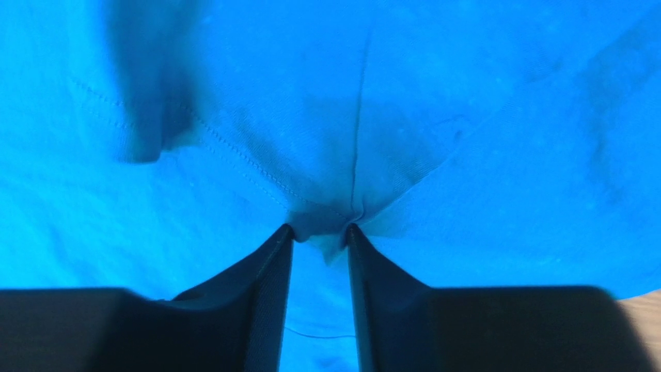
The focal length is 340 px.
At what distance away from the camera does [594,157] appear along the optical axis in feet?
0.41

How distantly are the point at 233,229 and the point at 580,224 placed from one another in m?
0.16

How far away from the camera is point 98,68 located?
12.0cm

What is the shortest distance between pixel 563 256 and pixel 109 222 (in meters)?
0.23

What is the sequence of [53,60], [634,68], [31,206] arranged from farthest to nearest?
[31,206], [53,60], [634,68]

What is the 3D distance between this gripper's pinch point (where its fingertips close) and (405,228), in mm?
40

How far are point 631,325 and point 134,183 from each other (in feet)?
0.59

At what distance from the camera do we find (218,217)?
165mm

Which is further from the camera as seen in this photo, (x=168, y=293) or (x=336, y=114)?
(x=168, y=293)

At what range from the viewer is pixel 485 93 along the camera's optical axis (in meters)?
0.12

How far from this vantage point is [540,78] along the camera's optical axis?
0.372 ft

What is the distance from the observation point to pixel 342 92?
125 millimetres

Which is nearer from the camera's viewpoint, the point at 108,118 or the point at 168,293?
the point at 108,118

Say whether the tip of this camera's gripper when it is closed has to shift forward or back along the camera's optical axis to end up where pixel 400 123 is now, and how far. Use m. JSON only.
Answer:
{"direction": "back", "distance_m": 0.021}

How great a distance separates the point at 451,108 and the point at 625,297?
0.13 m

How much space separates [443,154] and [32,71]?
169mm

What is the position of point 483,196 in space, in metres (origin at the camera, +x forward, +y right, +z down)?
(0.141, 0.064, 0.004)

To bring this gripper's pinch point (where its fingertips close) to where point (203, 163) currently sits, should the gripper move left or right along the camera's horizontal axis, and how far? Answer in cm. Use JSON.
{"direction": "left", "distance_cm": 5.1}

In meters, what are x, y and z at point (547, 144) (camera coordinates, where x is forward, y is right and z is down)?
(0.125, 0.081, -0.016)

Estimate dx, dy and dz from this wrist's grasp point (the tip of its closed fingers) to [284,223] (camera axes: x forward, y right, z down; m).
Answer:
(0.003, -0.016, -0.004)

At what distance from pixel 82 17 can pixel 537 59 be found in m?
0.15

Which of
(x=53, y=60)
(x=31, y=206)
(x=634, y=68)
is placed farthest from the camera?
(x=31, y=206)

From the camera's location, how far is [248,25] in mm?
115

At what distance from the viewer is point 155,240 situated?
0.18 m

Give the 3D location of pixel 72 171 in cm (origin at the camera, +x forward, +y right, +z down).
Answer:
(16.1, -12.5, -0.8)

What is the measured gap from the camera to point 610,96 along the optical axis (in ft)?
0.37

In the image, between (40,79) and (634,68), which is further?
(40,79)
